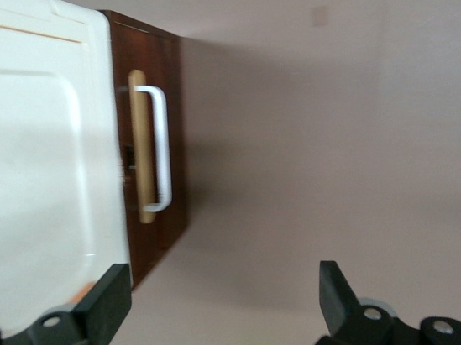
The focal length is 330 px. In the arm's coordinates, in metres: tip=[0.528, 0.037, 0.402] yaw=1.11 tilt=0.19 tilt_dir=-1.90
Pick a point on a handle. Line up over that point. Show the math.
Handle: pixel (163, 148)
Spot straight below the gripper: (282, 134)
Offset right in the image ~ -0.150 m
Offset up in the image ~ 0.001 m
Image right, in the arm's axes = (cos(yaw), sin(yaw)) = (cos(1.11), sin(1.11)) = (0.445, 0.896)
Image up, in the arm's axes = (-sin(yaw), cos(yaw)) = (-0.896, 0.445)
Move = offset right * image right + offset up * image up = -0.150 * (0.445, 0.896) + 0.001 * (-0.896, 0.445) = (-0.068, -0.134) m
Target = tip + move = (0.528, 0.037) + (-0.068, -0.134) = (0.460, -0.097) m
Distance to move = sqrt((-0.068)**2 + (-0.134)**2) = 0.150 m
Already lined up (within 0.02 m)? 0.150 >= 0.02, so no
